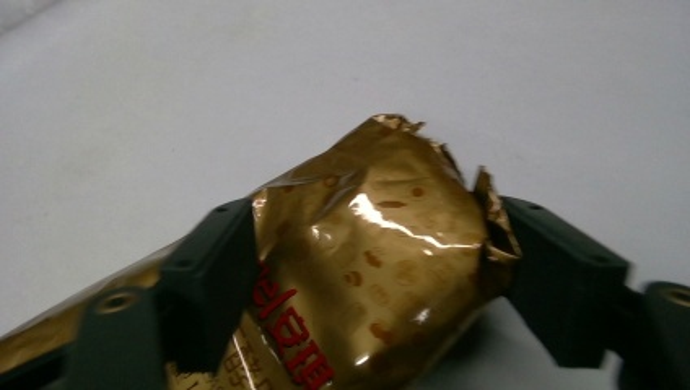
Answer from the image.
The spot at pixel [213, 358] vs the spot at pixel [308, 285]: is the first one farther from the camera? Nope
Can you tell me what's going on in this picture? A shiny gold packet with red lettering and a crinkled end lies between two dark gripper fingers, above a plain pale surface.
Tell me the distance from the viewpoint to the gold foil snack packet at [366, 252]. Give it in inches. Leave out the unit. 4
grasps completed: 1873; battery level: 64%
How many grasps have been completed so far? So far, 1873 grasps have been completed.
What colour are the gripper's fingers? The gripper's fingers are black.
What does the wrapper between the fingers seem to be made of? It seems to be made of thin, shiny foil or metallic plastic film.
